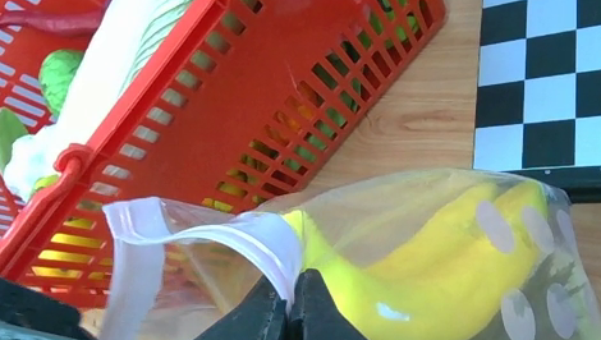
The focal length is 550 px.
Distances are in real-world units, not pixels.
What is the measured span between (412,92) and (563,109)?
0.149 meters

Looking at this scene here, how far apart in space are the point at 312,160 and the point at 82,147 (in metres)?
0.228

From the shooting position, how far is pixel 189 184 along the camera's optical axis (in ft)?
1.410

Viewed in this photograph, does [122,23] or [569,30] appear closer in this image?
[122,23]

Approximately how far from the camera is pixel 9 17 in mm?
548

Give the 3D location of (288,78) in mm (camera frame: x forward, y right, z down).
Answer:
(424, -9, -69)

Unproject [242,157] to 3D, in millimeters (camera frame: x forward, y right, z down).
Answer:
(456, -47, -9)

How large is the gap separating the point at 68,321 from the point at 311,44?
0.276m

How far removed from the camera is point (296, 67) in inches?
16.58

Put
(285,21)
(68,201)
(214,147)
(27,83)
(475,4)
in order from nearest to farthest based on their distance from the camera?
(68,201) → (285,21) → (214,147) → (475,4) → (27,83)

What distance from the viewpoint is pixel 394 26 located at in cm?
46.4

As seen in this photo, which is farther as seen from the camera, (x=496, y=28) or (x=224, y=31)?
(x=496, y=28)

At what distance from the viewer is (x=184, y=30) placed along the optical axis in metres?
0.329

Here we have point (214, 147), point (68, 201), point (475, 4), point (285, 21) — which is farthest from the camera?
point (475, 4)

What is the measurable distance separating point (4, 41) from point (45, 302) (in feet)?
1.481

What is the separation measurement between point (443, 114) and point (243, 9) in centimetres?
21.3

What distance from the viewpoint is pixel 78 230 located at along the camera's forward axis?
0.386 meters

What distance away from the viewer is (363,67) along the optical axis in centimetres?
48.4

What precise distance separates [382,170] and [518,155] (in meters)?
0.132

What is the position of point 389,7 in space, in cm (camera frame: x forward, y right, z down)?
(45.0, 7.2, -13.1)

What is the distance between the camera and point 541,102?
1.307ft

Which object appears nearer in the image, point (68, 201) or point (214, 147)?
point (68, 201)

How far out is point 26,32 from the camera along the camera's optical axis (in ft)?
1.870
